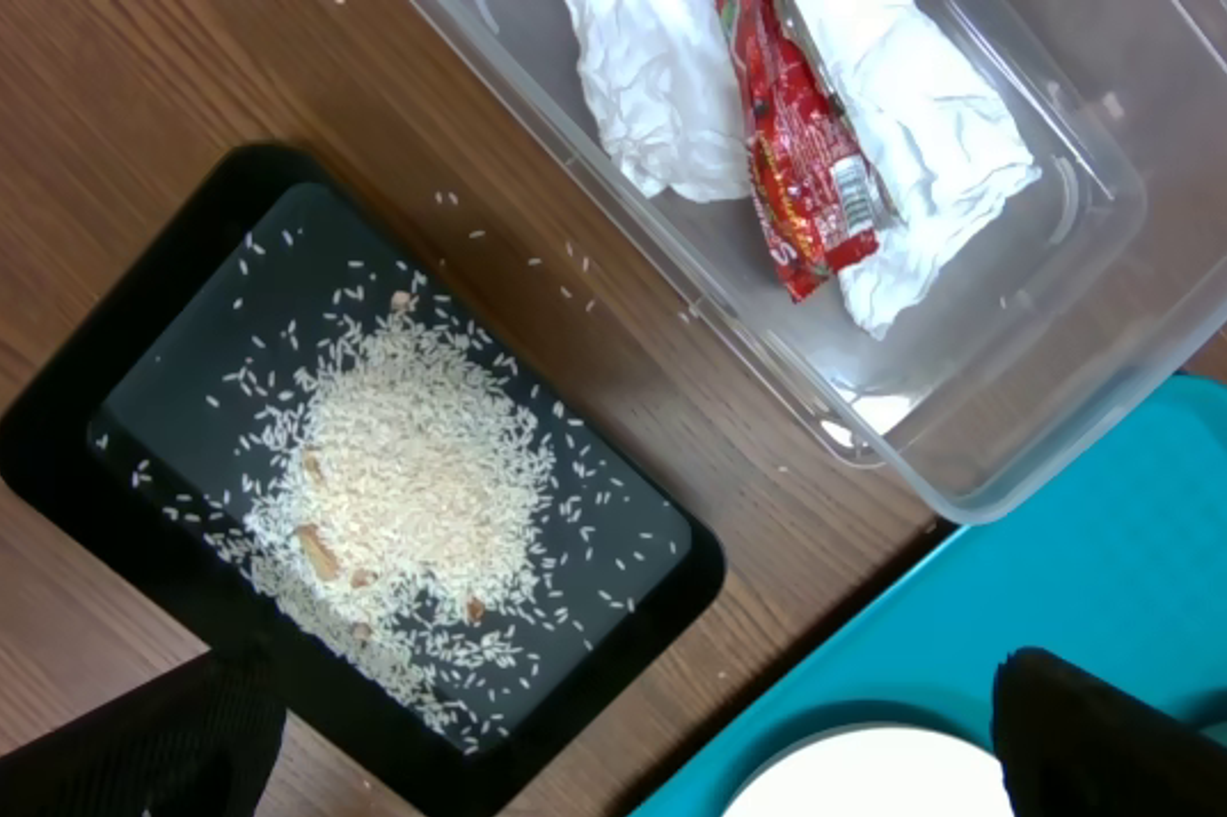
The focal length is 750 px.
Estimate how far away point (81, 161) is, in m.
0.33
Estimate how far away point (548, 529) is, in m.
0.36
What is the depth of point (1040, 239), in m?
0.35
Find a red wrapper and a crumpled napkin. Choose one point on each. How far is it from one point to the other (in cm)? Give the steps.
Red wrapper: pixel (800, 159), depth ≈ 31.1 cm
Crumpled napkin: pixel (665, 92), depth ≈ 30.8 cm
Gap in the image plane ≈ 6.3 cm
Depth gap = 31.1 − 30.8 = 0.3 cm
Total distance = √(gap in the image plane² + depth gap²) = √(6.3² + 0.3²) = 6.3 cm
